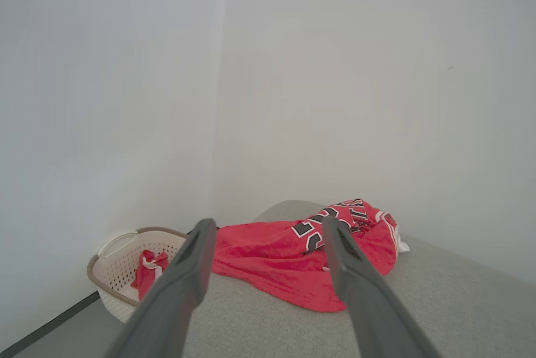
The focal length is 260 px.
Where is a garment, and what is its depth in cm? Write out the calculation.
Pixel: (268, 252)
Opposite edges: (302, 220), (321, 311)
Span in the image = sqrt((321 - 302)^2 + (311 - 220)^2) = 93 px
Physical span: about 13.1 cm
Distance = focal length * physical span / span in the image = 260 * 13.1 / 93 = 36.6 cm
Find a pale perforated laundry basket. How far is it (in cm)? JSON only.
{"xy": [113, 264], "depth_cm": 68.8}
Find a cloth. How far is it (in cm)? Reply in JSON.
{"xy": [153, 263], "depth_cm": 74.5}
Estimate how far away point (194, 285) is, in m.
0.079
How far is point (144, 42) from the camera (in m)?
0.581
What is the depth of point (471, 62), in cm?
53.9
